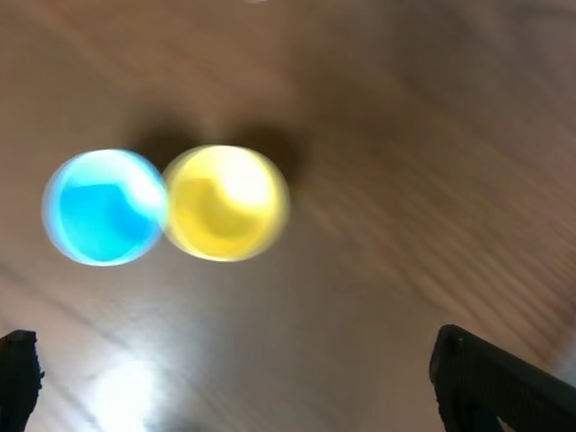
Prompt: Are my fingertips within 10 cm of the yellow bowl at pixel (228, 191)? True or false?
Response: False.

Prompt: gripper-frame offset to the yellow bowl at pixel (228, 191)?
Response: Right by 0.1 cm / down by 7.3 cm / forward by 25.1 cm.

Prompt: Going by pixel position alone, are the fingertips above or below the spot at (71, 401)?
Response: Above.

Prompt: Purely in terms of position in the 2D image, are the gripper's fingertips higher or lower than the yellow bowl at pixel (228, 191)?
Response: Lower.

